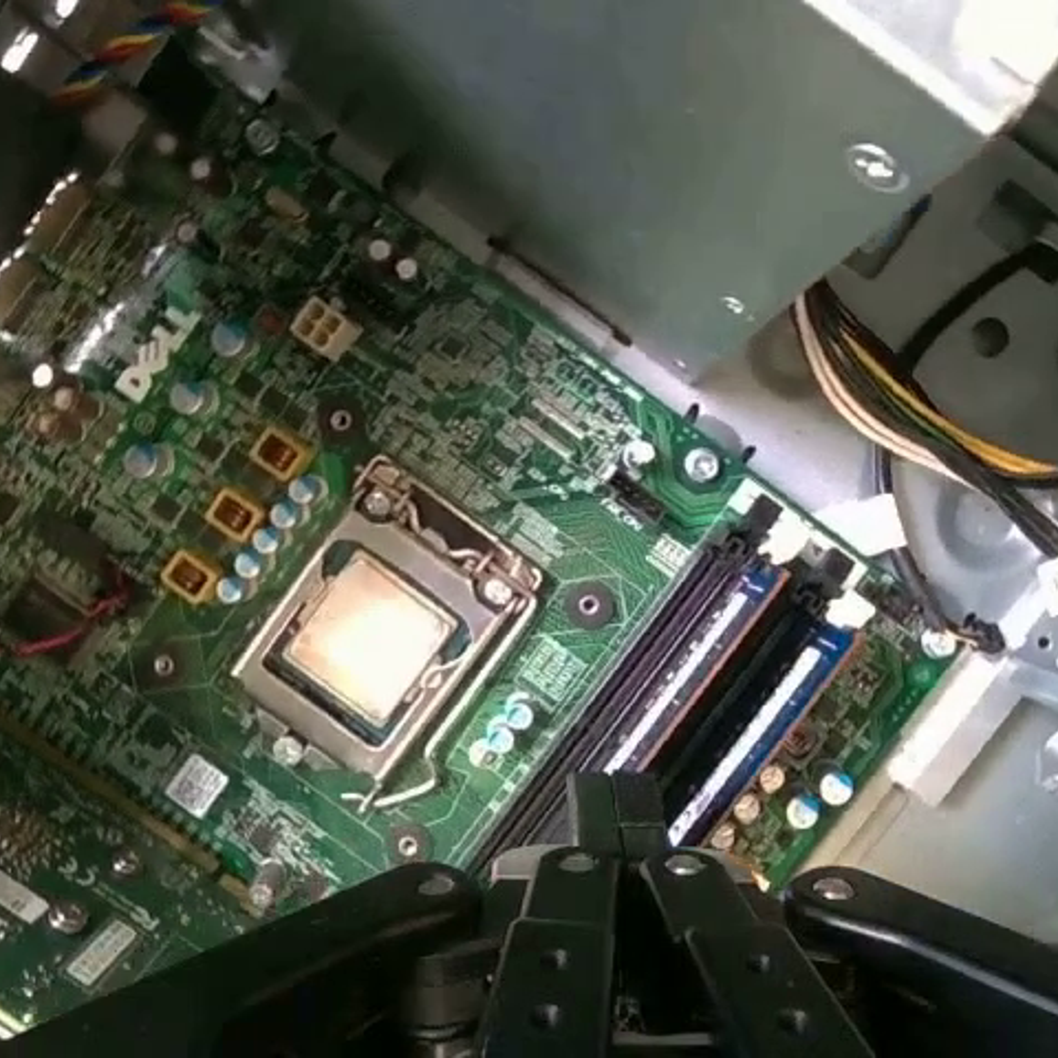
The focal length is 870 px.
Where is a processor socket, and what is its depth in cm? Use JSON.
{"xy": [411, 605], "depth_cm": 20.8}
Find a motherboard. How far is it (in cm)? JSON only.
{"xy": [311, 560], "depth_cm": 21.0}
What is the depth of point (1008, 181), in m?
0.217
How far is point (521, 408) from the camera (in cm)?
21.1
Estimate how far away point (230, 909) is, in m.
0.201
